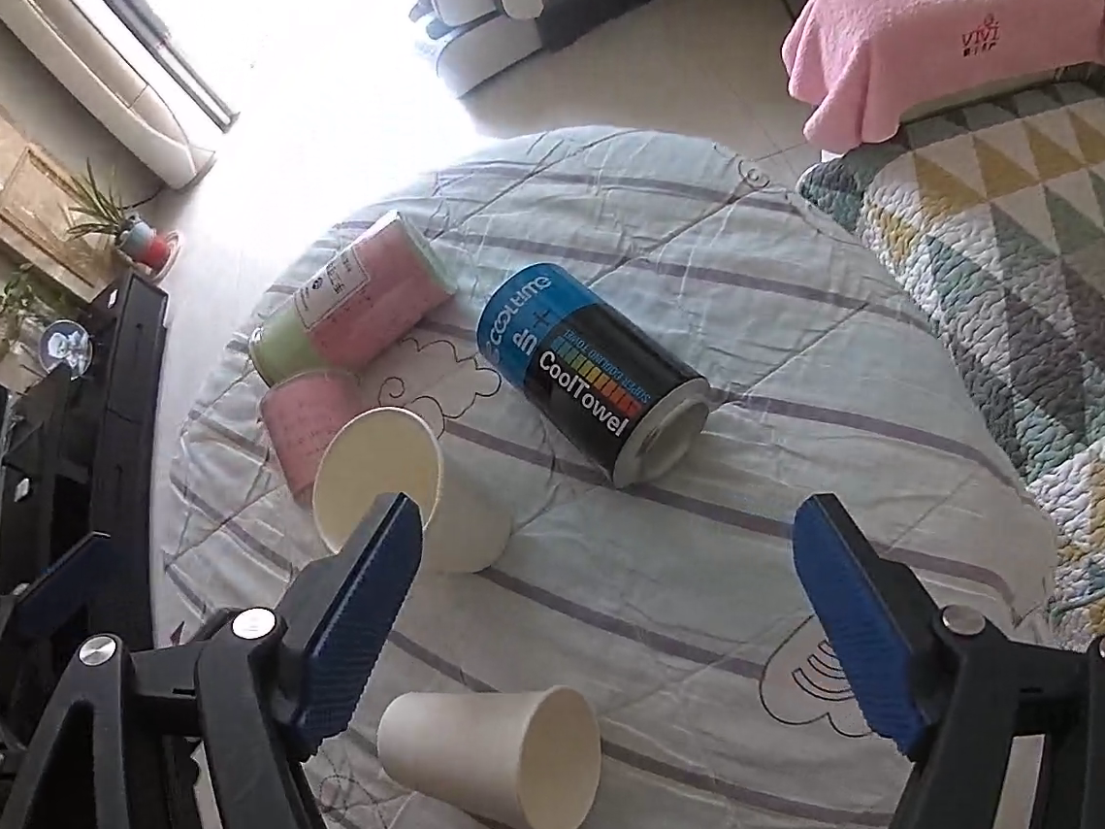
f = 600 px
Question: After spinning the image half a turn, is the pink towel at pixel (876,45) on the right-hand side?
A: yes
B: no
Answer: B

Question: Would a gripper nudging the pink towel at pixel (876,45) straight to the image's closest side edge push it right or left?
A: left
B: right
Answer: B

